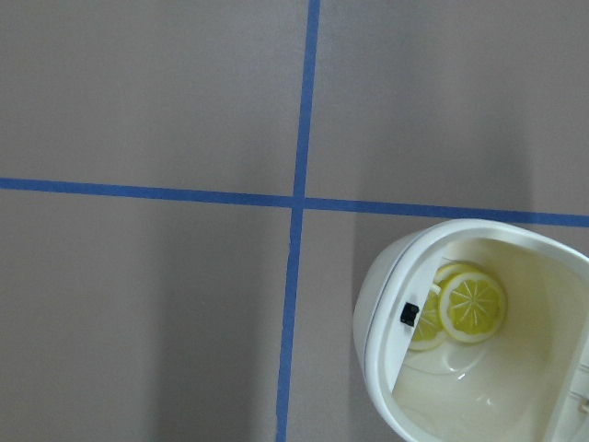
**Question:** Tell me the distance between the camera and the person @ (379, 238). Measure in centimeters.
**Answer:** The camera can't see the person from here.

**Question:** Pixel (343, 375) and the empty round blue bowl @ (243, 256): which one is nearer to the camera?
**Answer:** I don't see an empty round blue bowl.

**Question:** camera to pixel (370, 173) distance pls
Measure in centimeters.
**Answer:** 37.2 cm

**Question:** Does this frame include the white bowl?
**Answer:** yep

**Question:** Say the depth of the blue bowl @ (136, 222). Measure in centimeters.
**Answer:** No blue bowl in view, so I can't say.

**Question:** Pixel (525, 133) is less than 47 cm from camera, true?
**Answer:** yep

